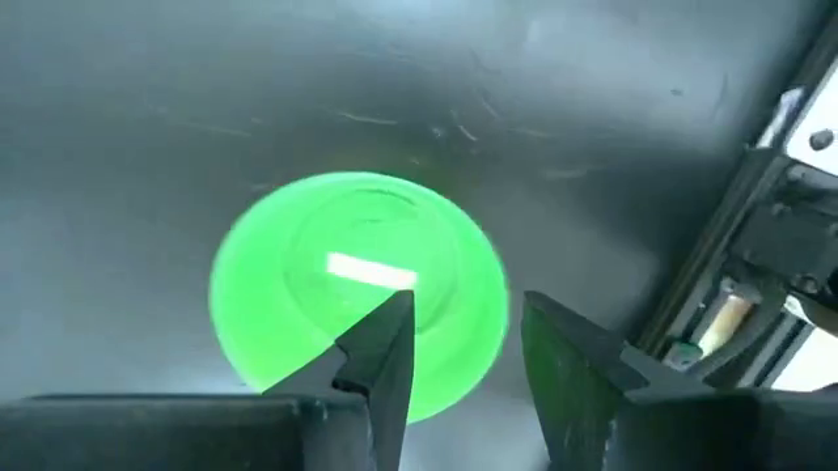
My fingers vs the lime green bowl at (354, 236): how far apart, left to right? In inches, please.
About 1.7 in left.
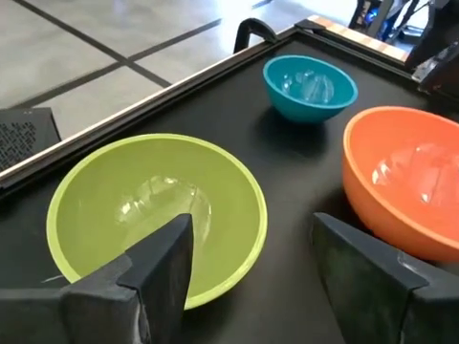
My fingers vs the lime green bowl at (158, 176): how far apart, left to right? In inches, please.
About 3.5 in left.
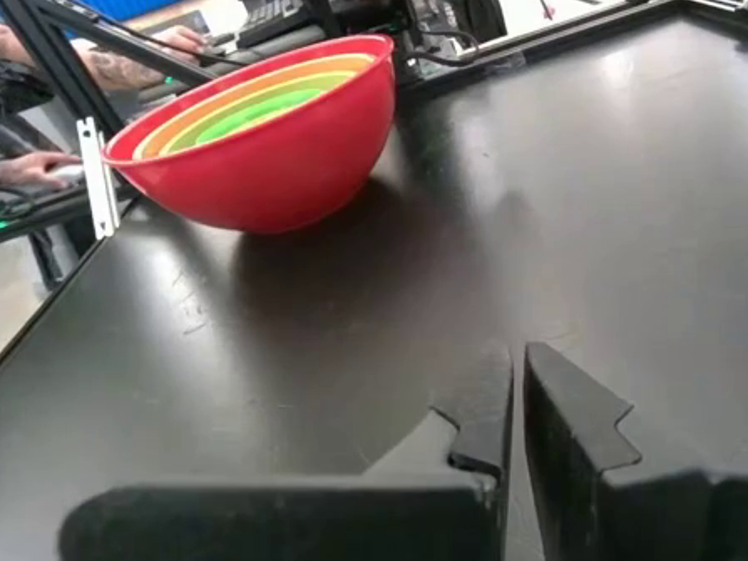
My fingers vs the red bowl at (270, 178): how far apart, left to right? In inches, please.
About 6.2 in left.
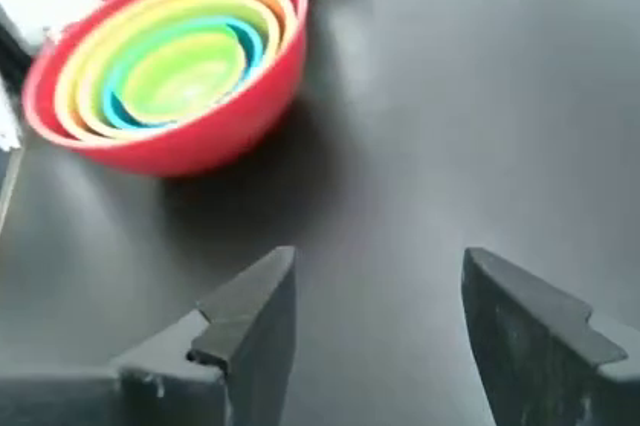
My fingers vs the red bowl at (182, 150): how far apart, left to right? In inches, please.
About 5.1 in left.
